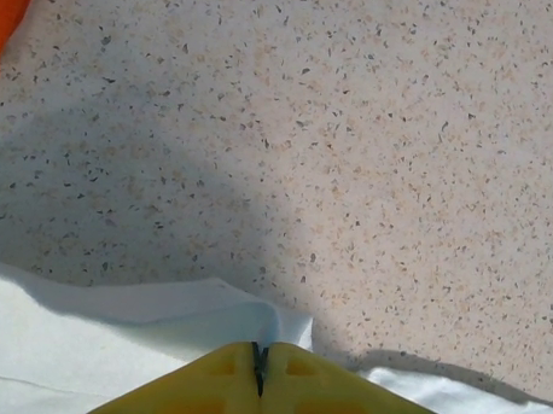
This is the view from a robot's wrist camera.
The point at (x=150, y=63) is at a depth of 0.200 m.
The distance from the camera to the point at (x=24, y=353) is 0.183 m.
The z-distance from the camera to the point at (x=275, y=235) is 0.228 m.
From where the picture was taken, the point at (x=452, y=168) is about 0.262 m away.
